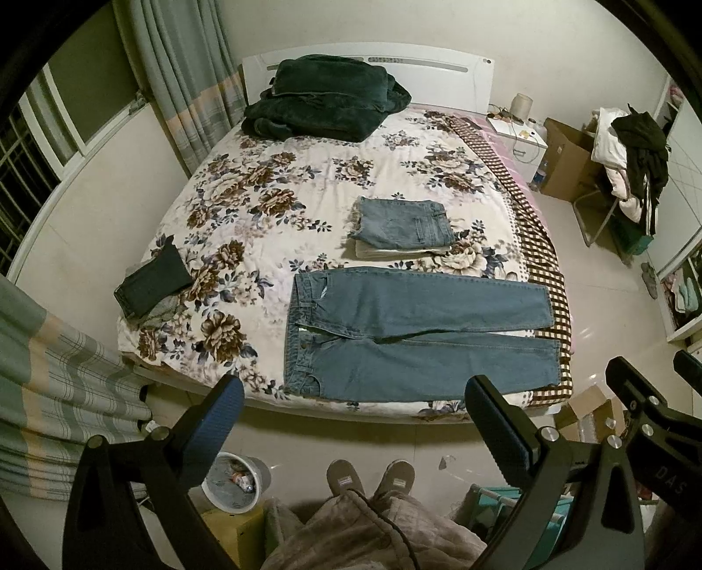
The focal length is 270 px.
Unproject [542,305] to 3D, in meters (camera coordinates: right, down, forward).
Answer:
(0.623, 0.016, 0.730)

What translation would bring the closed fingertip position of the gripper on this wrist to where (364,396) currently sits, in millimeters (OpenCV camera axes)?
(29, 215, 542)

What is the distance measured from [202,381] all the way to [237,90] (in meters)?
2.118

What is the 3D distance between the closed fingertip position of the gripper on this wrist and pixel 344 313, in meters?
0.631

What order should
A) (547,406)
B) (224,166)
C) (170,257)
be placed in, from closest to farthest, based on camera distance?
(547,406) → (170,257) → (224,166)

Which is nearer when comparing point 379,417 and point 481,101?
point 379,417

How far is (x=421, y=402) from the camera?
66.3 centimetres

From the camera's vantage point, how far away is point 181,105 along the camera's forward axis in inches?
39.94

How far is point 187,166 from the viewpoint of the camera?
1353 millimetres

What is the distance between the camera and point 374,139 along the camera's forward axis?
3.858 feet

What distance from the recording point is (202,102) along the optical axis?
119.9cm

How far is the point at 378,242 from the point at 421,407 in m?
0.492

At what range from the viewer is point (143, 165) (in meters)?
1.018

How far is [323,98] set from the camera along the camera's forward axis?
45.48 inches

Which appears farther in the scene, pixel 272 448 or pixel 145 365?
pixel 272 448

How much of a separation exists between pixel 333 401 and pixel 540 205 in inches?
86.47

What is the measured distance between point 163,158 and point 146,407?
1.452m

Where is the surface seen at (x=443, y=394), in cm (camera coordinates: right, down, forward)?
(23.9, 25.1, 65.7)

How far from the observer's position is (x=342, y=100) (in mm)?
1160

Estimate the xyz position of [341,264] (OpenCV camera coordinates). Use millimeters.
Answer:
(-39, -114, 843)

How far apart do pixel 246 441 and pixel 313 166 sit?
1261 millimetres

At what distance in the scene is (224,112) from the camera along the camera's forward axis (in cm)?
146.9

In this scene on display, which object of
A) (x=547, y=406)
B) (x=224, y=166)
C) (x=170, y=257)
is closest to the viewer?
(x=547, y=406)

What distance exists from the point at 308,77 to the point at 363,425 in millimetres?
1862

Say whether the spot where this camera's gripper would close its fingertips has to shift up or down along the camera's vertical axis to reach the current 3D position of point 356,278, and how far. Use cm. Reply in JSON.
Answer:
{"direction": "up", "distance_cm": 10.1}

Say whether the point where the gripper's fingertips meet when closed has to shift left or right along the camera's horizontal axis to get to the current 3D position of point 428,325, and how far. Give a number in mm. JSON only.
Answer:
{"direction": "right", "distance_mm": 206}

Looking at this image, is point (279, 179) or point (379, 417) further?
point (279, 179)
